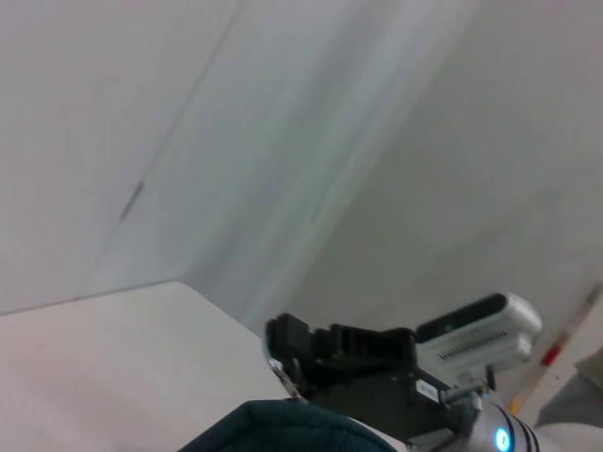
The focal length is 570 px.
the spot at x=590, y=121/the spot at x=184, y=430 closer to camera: The spot at x=184, y=430
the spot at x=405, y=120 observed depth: 1.58 m
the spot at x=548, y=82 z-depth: 1.51 m
